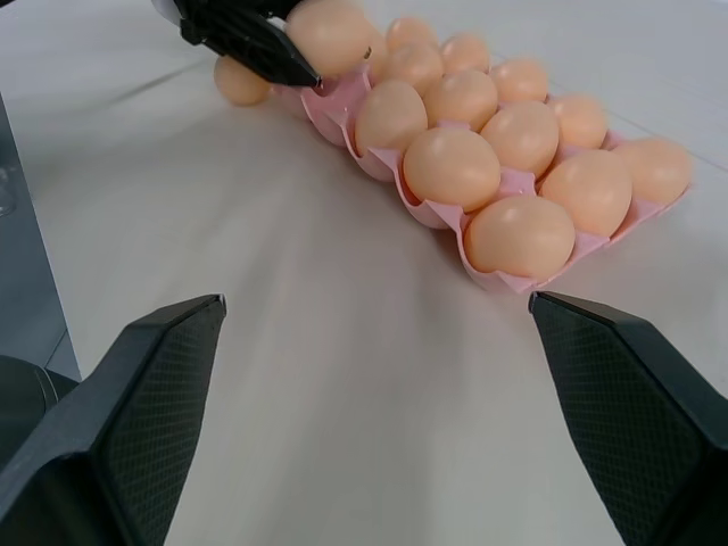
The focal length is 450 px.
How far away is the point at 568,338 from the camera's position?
0.09 meters

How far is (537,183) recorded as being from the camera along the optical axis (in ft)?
0.75

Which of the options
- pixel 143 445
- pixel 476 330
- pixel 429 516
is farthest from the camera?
pixel 476 330

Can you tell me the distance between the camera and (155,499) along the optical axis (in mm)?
66

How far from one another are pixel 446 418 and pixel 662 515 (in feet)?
0.37

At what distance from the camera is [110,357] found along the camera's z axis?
2.67 inches

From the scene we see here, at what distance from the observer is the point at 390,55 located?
0.931ft

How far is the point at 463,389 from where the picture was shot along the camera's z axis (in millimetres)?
180

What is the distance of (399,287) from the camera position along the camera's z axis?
220 mm

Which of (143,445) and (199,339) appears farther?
(199,339)

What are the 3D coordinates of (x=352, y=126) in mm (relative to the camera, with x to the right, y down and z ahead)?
(-3, -82, 253)

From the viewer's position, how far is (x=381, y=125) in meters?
0.23

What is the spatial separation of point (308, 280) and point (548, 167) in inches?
5.42

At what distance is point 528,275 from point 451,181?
0.05 m

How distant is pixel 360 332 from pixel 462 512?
3.22 inches

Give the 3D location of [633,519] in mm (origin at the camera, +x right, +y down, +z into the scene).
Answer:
(42, 37, 67)

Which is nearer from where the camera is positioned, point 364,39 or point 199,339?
point 199,339

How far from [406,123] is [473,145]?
42 mm

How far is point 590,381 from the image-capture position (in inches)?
3.10

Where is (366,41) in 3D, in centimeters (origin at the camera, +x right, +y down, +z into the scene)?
(0.5, -13.6, 26.2)

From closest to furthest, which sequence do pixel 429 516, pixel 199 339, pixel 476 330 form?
1. pixel 199 339
2. pixel 429 516
3. pixel 476 330

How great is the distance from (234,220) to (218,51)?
0.10 metres
